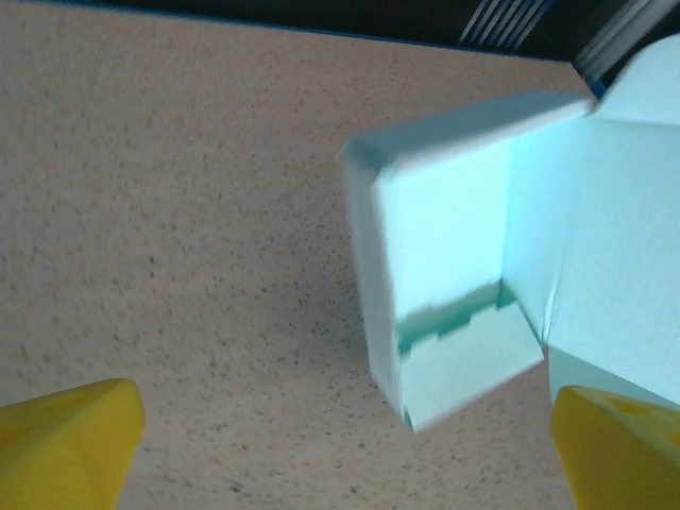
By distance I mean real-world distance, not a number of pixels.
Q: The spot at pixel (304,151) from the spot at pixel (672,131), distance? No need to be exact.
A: roughly 284 mm
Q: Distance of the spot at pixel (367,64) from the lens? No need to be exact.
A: roughly 481 mm
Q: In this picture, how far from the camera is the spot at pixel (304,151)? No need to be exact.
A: roughly 380 mm
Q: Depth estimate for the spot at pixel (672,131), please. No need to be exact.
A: roughly 145 mm
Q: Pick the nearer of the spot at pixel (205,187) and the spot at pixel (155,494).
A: the spot at pixel (155,494)
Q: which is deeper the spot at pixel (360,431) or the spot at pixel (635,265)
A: the spot at pixel (360,431)
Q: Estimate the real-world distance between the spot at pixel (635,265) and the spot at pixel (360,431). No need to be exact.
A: roughly 188 mm
